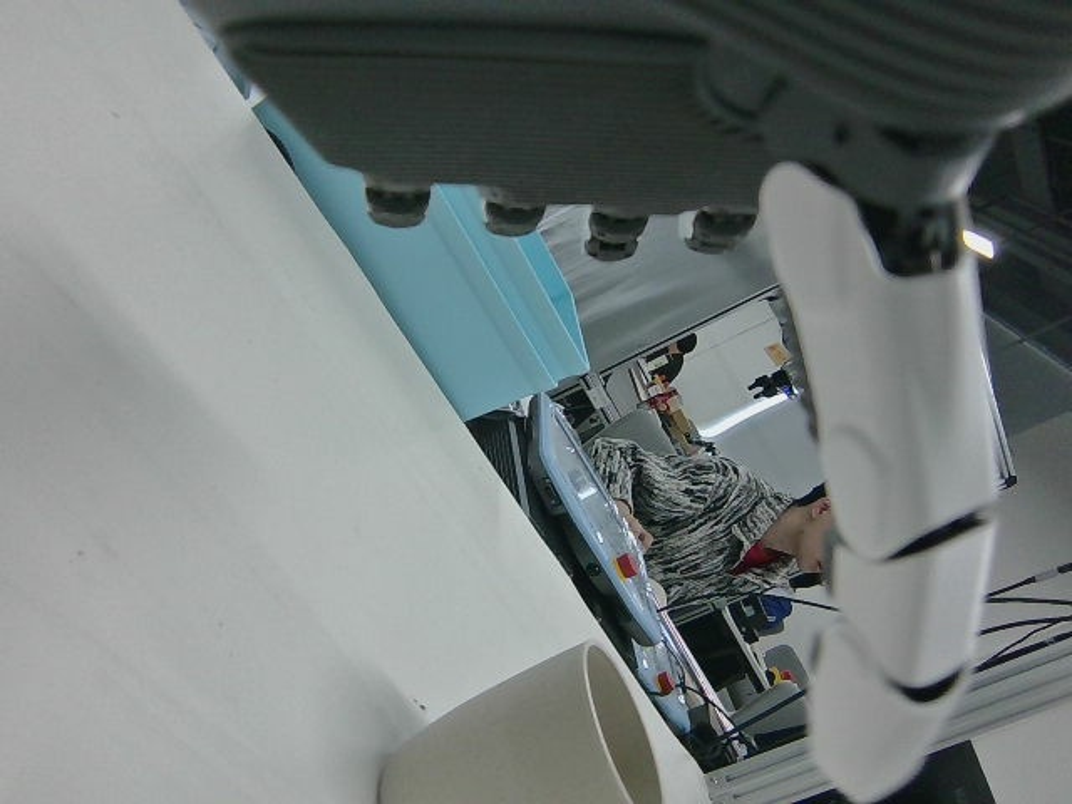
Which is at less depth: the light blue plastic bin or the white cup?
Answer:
white cup
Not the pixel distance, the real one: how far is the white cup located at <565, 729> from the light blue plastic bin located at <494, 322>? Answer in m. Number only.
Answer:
0.395
